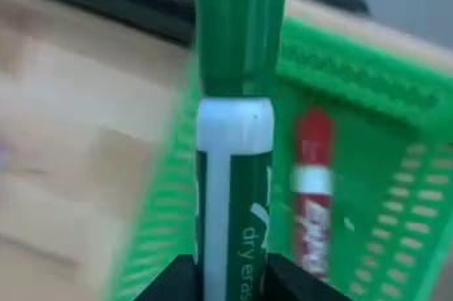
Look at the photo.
Input: For the TCP to reach the green bin at <393, 157>, what translation is needed in the TCP frame?
Output: 8.5 cm to the right, then 0.5 cm up, then 10.2 cm forward.
Input: What is the up/down distance the TCP must travel in the tool frame to align with the green cap at <239, 36>?
Output: 5.7 cm up.
Input: Robot self-check: advance 21 cm in gripper direction; still short of the red marker at <312, 188>?
Output: No.
Input: can u tell if the red marker at <312, 188> is left or right of gripper
Output: Right.
